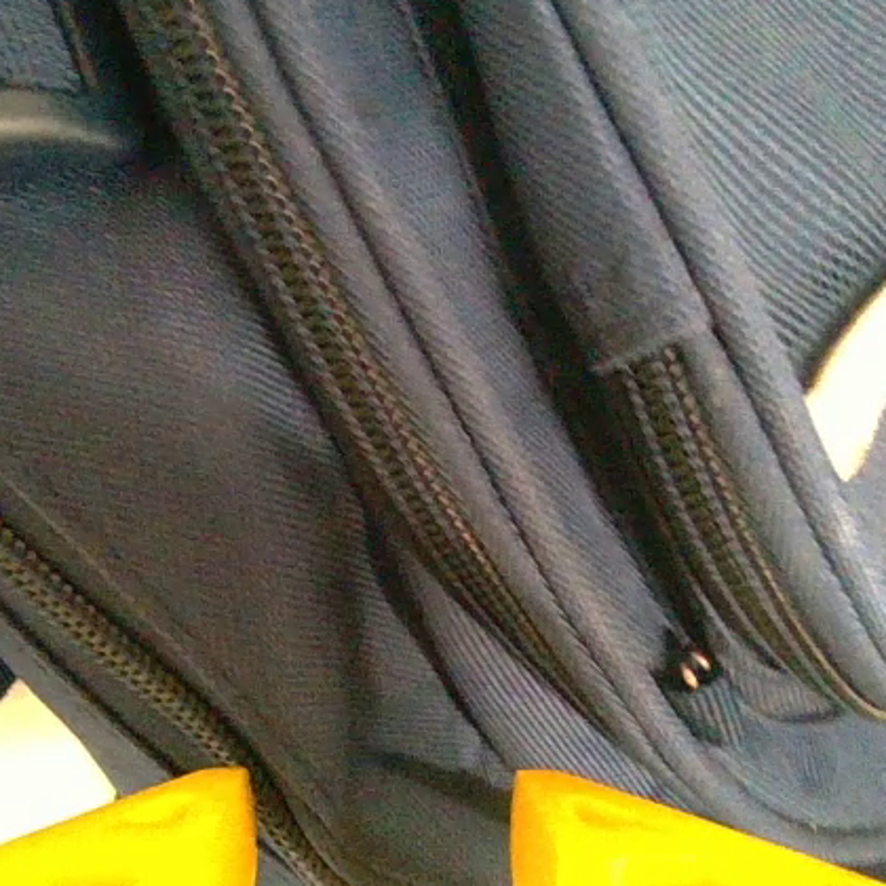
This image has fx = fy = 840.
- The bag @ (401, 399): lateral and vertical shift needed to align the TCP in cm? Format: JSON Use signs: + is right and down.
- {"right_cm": 0.1, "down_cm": -4.6}
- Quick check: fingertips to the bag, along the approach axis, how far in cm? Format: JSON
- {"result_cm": 0.5}
